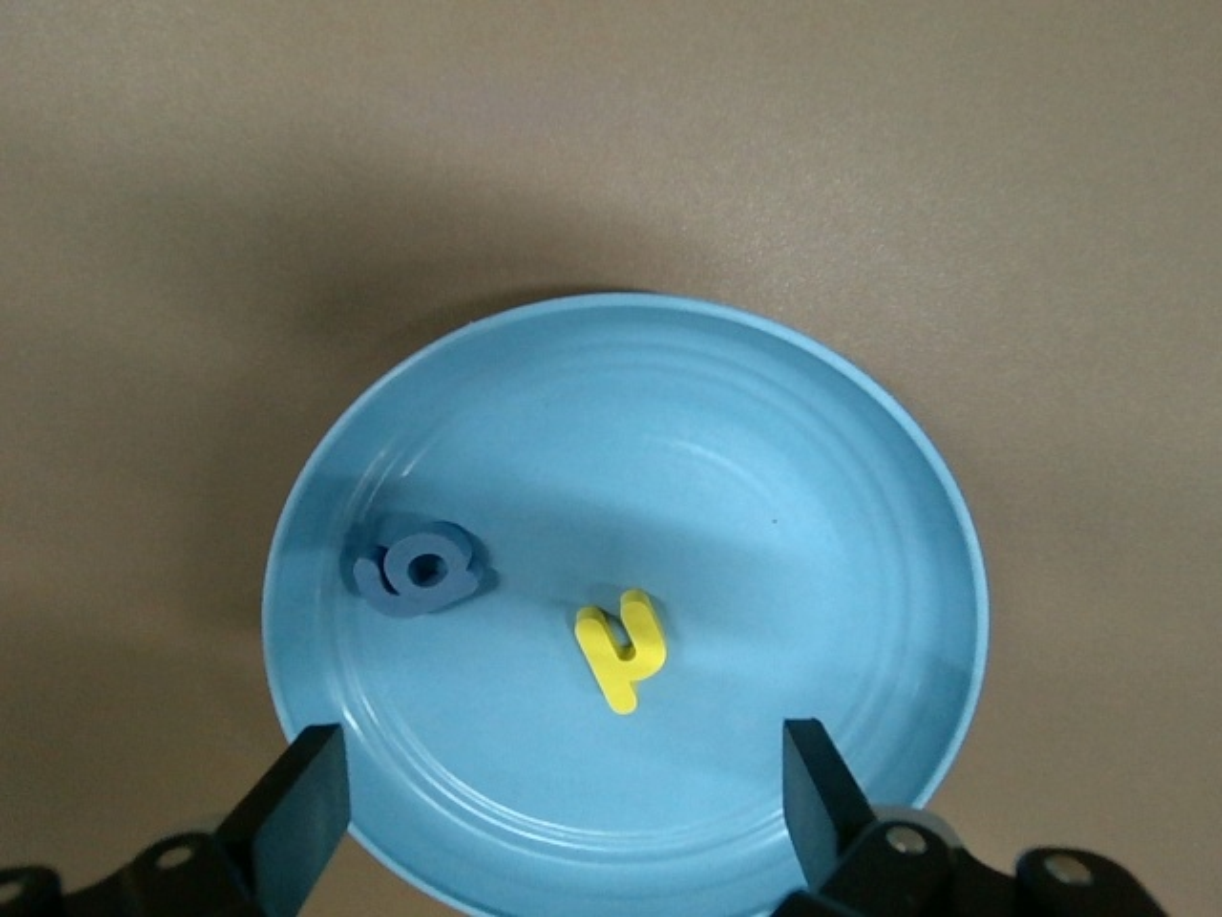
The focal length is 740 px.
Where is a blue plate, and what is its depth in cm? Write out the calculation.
Location: (860, 495)
Edge pixels: (264, 605), (988, 605)
Apparent span = 988 - 264 = 724 px
Real span: about 19.3 cm
Depth = focal length * real span / apparent span = 740 * 19.3 / 724 = 19.7 cm
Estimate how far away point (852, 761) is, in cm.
22.6
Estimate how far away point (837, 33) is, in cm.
18.2
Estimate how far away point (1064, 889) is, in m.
0.092
